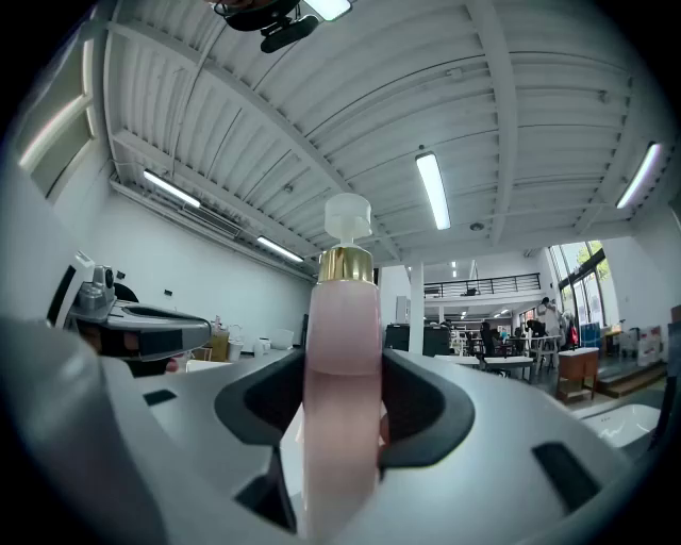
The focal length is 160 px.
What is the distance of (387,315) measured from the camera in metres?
3.966

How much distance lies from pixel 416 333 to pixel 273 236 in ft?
12.476

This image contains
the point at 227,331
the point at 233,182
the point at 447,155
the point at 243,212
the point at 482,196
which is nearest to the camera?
the point at 447,155

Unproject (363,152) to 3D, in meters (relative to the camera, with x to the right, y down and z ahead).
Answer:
(0.215, -1.349, 1.559)

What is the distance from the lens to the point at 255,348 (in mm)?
3714

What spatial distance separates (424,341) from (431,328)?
0.293 metres

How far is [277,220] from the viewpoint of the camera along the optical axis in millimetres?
3066

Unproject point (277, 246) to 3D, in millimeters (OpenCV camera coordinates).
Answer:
(-1473, -564, 3342)

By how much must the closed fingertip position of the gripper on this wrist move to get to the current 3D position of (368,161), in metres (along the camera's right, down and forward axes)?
(0.294, -1.359, 1.550)

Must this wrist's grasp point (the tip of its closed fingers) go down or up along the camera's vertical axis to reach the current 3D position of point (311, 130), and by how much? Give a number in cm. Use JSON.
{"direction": "up", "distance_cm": 156.8}

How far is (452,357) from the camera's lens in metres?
2.260

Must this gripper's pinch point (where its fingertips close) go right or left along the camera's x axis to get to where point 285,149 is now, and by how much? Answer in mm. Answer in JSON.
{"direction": "left", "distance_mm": 703}

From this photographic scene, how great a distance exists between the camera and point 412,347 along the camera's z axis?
2718 mm

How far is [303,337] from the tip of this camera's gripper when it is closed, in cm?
569.4

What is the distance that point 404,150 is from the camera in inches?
56.74

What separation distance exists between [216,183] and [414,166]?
3076mm

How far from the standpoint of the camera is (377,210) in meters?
2.456

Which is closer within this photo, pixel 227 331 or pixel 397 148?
pixel 397 148

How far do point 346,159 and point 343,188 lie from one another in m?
0.375

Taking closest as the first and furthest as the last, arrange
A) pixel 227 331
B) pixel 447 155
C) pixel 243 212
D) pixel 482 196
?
1. pixel 447 155
2. pixel 482 196
3. pixel 243 212
4. pixel 227 331

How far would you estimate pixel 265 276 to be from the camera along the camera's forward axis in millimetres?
4497

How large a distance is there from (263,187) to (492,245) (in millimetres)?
4258

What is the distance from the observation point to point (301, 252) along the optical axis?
4.267 m

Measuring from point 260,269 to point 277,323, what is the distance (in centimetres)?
170.5

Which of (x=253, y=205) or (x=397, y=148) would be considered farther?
(x=253, y=205)

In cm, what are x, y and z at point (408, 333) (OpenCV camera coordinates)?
(133.7, 129.3, 311.1)

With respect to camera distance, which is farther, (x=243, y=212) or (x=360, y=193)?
(x=243, y=212)
